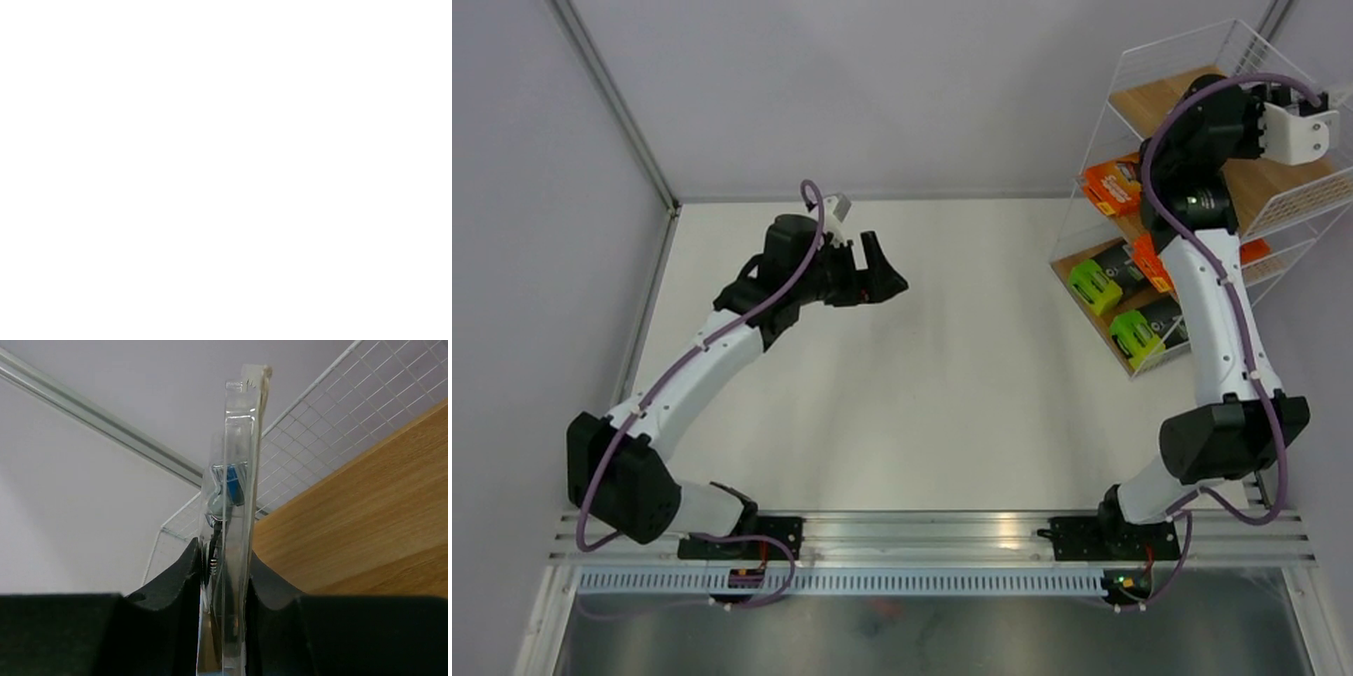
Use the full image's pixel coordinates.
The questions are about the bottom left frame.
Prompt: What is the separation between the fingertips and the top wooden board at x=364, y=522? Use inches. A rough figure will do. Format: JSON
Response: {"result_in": 4}

